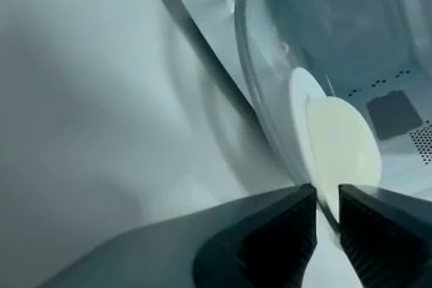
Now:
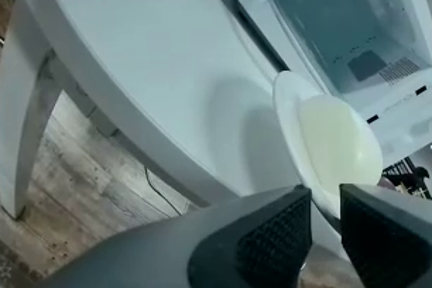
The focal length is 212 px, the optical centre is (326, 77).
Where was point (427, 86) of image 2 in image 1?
out of view
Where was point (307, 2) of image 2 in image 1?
[326, 11]
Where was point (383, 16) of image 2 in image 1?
[425, 47]
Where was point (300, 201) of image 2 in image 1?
on the gripper
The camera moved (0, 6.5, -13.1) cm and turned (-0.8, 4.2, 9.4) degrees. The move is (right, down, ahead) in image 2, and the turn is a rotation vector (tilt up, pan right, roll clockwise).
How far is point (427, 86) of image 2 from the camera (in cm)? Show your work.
Match in image 1: out of view, so can't triangulate
Depth by eye ≈ 36.4 cm
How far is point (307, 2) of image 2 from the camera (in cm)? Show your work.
Match in image 1: (326, 11)
Lens distortion: small
Without the rotation = (326, 11) rotated by (0.8, -4.2, -9.4) degrees = (299, 10)
Shift in x = 299 - 307 = -8 px, too small to triangulate
Depth by eye ≈ 50.0 cm
